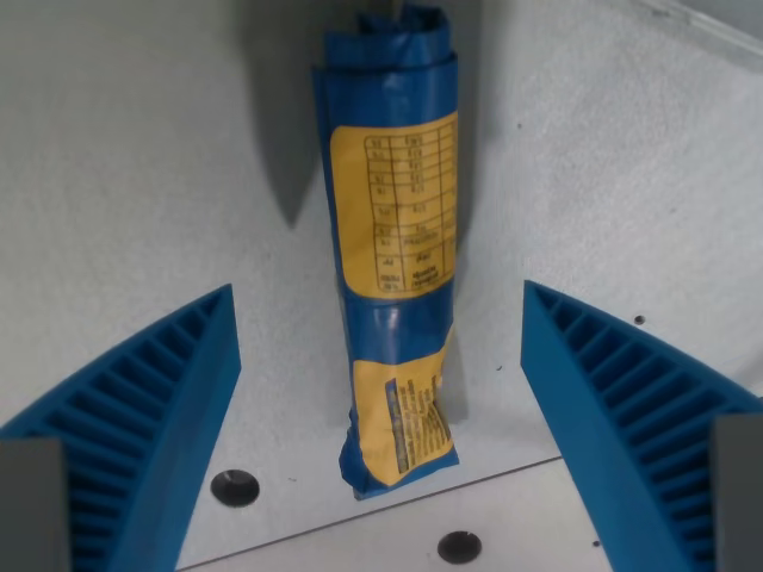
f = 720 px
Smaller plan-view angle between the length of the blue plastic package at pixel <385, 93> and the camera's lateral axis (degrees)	87°
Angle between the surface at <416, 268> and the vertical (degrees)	75°
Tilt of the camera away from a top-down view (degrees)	27°
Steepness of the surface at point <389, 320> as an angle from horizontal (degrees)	6°
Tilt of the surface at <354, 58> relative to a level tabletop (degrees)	36°
